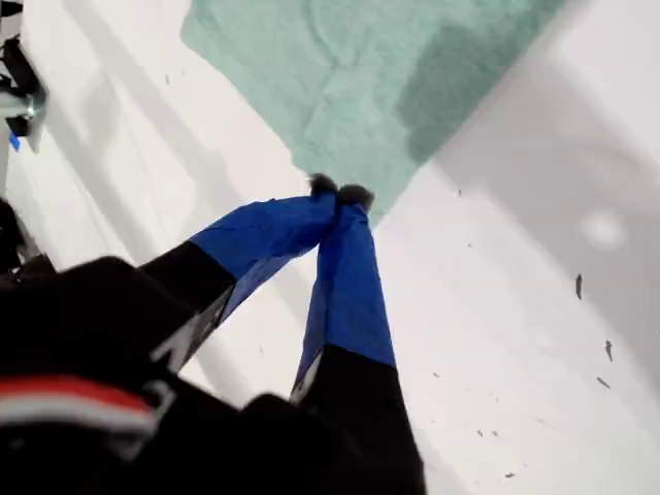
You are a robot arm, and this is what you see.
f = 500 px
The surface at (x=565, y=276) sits 27.6cm from the camera.
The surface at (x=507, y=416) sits 32.4cm from the camera.
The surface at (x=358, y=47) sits 30.3cm from the camera.
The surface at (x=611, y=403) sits 28.0cm from the camera.
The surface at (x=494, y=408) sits 32.9cm from the camera.
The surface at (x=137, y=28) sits 46.5cm from the camera.
